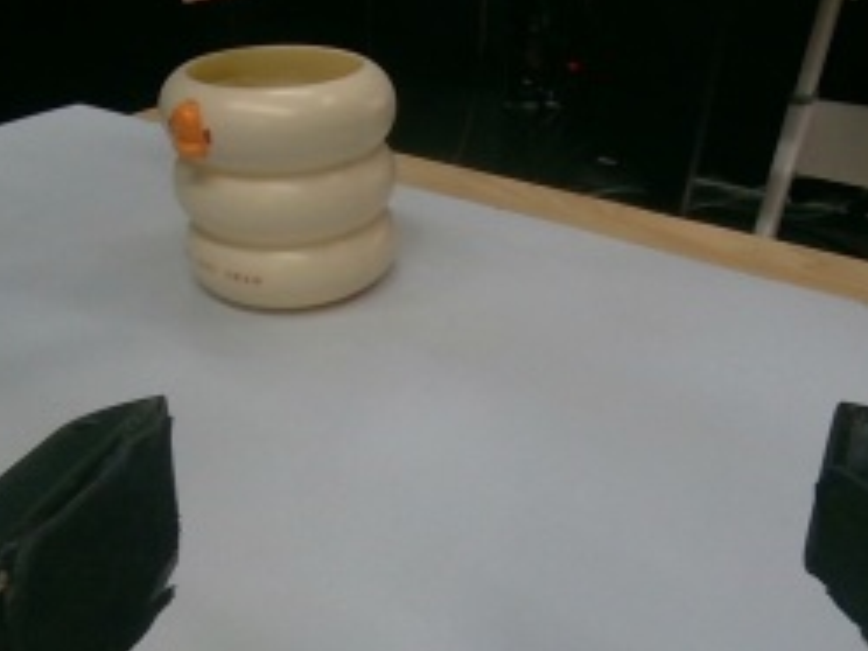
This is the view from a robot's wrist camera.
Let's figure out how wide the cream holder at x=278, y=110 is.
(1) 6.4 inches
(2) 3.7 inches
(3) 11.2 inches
(2) 3.7 inches

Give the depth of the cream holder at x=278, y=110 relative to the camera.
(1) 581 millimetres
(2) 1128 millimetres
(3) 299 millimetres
(3) 299 millimetres

